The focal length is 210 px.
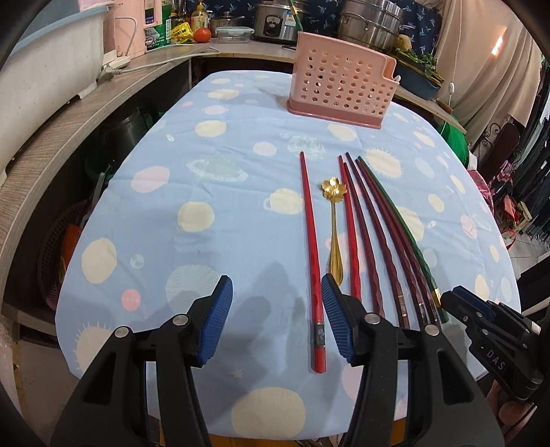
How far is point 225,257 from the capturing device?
0.550 feet

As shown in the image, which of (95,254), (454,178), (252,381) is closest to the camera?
(252,381)

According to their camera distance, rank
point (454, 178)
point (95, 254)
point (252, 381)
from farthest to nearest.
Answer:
point (454, 178) → point (95, 254) → point (252, 381)

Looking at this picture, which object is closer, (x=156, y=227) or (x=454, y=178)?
(x=156, y=227)

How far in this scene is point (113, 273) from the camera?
0.14m

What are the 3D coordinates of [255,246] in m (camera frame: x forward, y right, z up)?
(0.178, -0.017, -0.019)

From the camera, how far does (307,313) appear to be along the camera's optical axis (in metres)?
0.15

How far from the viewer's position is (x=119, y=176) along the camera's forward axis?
20.1 cm

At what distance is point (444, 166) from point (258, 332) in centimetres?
44.7

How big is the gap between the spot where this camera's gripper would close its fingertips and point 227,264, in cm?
5.1

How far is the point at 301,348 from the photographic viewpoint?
134 millimetres

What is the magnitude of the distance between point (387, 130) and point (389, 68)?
5.15 inches

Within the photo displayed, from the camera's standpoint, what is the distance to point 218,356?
0.12 metres

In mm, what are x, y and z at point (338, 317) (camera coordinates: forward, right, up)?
(87, 29, -43)

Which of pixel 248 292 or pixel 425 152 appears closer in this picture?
pixel 248 292

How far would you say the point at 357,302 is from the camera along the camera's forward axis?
88mm

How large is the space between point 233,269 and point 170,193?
106 mm

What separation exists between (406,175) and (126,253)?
36.4 centimetres

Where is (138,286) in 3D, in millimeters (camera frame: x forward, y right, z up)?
(141, -113, -52)

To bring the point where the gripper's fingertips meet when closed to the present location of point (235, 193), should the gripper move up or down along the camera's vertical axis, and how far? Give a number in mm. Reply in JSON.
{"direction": "up", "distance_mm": 64}

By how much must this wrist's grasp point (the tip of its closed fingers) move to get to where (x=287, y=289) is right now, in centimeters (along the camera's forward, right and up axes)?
(2.9, 0.9, -1.7)

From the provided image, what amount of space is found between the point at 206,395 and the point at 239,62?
0.75 m

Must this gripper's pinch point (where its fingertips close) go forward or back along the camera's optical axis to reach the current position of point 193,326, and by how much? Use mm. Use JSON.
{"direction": "back", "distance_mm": 58}

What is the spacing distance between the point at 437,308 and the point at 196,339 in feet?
0.72

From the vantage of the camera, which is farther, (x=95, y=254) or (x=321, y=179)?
(x=321, y=179)

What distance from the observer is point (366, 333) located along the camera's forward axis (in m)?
0.07

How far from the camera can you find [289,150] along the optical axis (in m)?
0.26
